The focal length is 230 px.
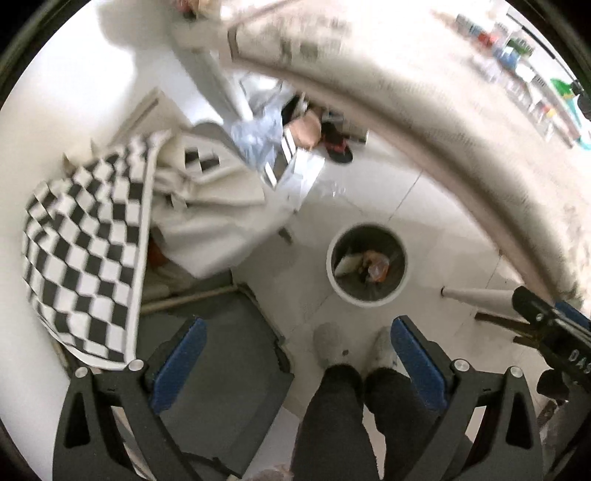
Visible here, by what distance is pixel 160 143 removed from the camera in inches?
13.90

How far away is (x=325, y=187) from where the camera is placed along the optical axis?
3.054 ft

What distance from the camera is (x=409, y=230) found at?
869 mm

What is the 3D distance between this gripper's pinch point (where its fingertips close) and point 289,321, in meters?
0.81

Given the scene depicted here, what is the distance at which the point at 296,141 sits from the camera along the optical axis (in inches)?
34.74

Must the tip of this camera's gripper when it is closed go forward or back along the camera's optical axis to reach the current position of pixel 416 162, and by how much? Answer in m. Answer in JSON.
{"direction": "forward", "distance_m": 0.098}

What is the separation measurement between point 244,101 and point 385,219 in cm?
72.6

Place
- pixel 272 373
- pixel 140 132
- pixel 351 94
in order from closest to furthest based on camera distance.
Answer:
pixel 351 94 < pixel 140 132 < pixel 272 373

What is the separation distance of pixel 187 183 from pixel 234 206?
11.5 centimetres

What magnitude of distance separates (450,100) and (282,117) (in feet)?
2.57

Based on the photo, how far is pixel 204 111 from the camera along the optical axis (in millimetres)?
625

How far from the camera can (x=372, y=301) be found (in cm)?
62.2

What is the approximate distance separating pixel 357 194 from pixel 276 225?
542 millimetres

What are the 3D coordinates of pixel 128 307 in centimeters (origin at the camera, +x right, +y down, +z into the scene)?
(-28.8, 9.4, 29.3)

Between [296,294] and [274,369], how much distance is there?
1.060 feet

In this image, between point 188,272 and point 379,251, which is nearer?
point 188,272

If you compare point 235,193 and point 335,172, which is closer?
point 235,193

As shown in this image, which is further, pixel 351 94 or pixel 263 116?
pixel 263 116

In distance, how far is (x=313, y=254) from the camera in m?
0.91

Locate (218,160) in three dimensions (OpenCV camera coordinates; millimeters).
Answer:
(-175, -199, 441)

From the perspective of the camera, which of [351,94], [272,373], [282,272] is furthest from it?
[282,272]

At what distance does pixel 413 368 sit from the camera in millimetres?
84

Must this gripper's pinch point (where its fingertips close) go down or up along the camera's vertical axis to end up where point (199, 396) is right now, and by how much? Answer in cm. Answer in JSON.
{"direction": "down", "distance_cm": 27.0}

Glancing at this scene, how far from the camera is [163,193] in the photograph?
0.41 m

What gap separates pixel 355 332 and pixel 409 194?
63.4 centimetres

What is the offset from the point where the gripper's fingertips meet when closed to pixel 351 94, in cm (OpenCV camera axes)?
(6.5, -22.4, 8.7)

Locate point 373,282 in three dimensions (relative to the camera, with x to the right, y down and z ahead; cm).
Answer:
(27.6, 11.4, 78.4)
